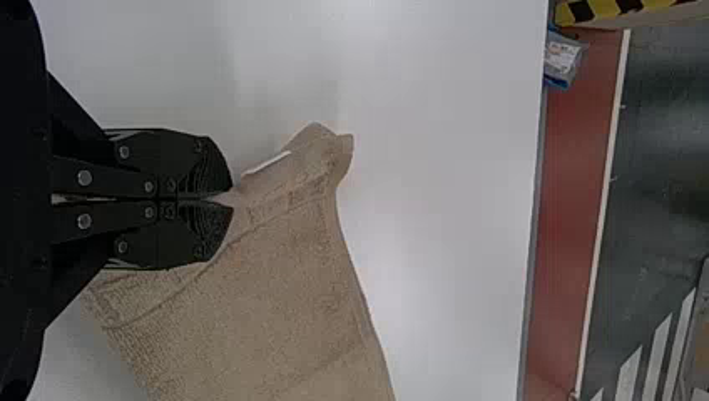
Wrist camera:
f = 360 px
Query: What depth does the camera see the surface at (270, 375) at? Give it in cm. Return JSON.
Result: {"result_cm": 27}
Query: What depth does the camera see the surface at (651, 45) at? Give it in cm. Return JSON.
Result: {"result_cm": 257}
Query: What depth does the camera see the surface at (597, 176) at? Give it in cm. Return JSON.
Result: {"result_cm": 248}
